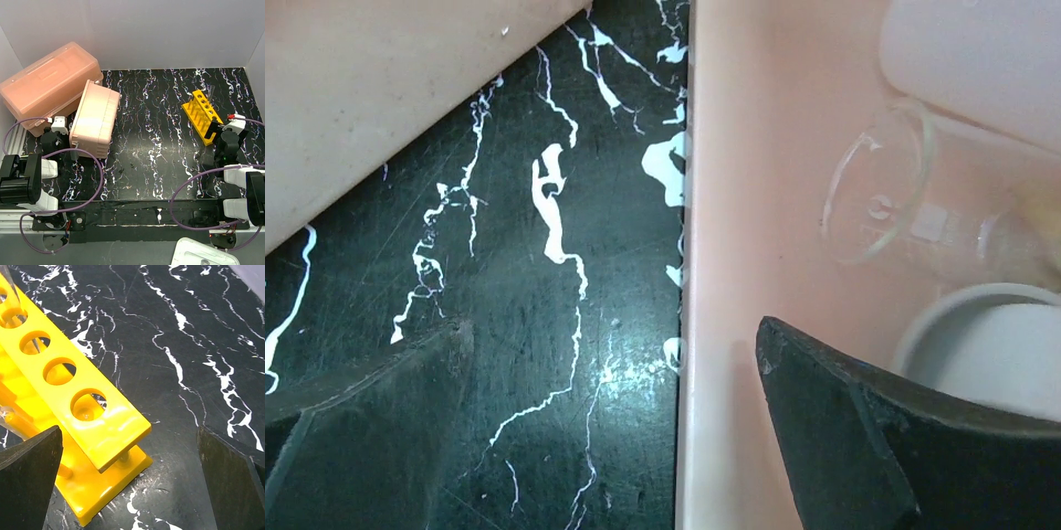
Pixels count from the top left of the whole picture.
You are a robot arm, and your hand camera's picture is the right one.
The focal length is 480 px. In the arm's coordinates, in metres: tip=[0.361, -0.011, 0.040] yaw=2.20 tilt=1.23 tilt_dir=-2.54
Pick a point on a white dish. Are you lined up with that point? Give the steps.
White dish: pixel (1002, 353)
Going straight down, the gripper lands at: (608, 343)
Error right in the image ≈ 0.133 m
Error up in the image ≈ -0.006 m
Image right, in the arm's axes = (cos(yaw), sin(yaw)) = (cos(2.20), sin(2.20)) = (-0.589, 0.808)
Image up, in the arm's axes = (-sin(yaw), cos(yaw)) = (-0.808, -0.589)
Move = error right × image right + error up × image up = 0.133 × (-0.589, 0.808) + (-0.006) × (-0.808, -0.589) = (-0.073, 0.111) m
Goal = tip + move = (0.361, -0.011) + (-0.073, 0.111) = (0.288, 0.100) m
Distance to move = √((-0.073)² + 0.111²) = 0.133 m
Lined up (within 0.02 m)? 0.133 ≥ 0.02, so no
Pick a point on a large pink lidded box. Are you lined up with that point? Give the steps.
Large pink lidded box: pixel (328, 110)
Going straight down, the gripper lands at: (608, 343)
Error right in the image ≈ -0.084 m
Error up in the image ≈ 0.054 m
Image right, in the arm's axes = (cos(yaw), sin(yaw)) = (cos(2.20), sin(2.20)) = (-0.589, 0.808)
Image up, in the arm's axes = (-sin(yaw), cos(yaw)) = (-0.808, -0.589)
Move = error right × image right + error up × image up = -0.084 × (-0.589, 0.808) + 0.054 × (-0.808, -0.589) = (0.006, -0.100) m
Goal = tip + move = (0.361, -0.011) + (0.006, -0.100) = (0.367, -0.111) m
Distance to move = √(0.006² + (-0.100)²) = 0.100 m
Lined up (within 0.02 m)? 0.100 ≥ 0.02, so no
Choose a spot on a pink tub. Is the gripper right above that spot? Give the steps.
Pink tub: pixel (747, 165)
Going straight down, the gripper lands at: (608, 343)
Error right in the image ≈ 0.053 m
Error up in the image ≈ 0.070 m
Image right, in the arm's axes = (cos(yaw), sin(yaw)) = (cos(2.20), sin(2.20)) = (-0.589, 0.808)
Image up, in the arm's axes = (-sin(yaw), cos(yaw)) = (-0.808, -0.589)
Move = error right × image right + error up × image up = 0.053 × (-0.589, 0.808) + 0.070 × (-0.808, -0.589) = (-0.088, 0.002) m
Goal = tip + move = (0.361, -0.011) + (-0.088, 0.002) = (0.273, -0.009) m
Distance to move = √((-0.088)² + 0.002²) = 0.088 m
Lined up (within 0.02 m)? 0.088 ≥ 0.02, so no
